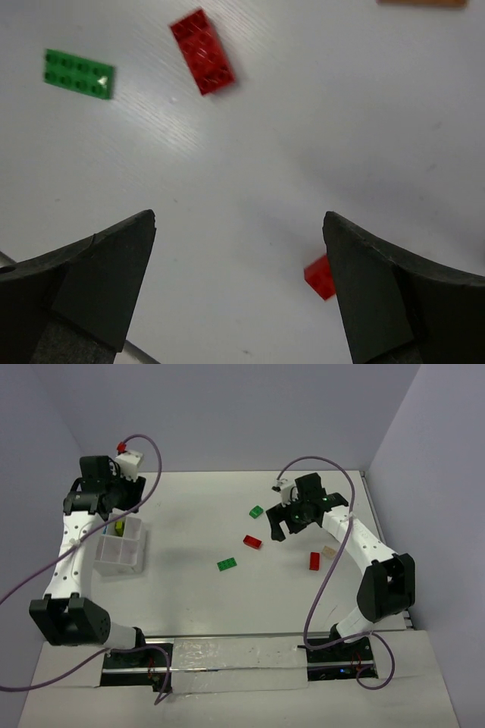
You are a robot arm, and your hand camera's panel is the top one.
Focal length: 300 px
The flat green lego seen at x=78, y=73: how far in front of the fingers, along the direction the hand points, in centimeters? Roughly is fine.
17 cm
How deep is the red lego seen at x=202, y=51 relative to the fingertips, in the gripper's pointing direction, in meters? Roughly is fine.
0.16 m
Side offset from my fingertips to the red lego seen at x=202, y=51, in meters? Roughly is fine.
0.03 m to the left
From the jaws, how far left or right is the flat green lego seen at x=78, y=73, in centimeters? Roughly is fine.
15 cm to the left
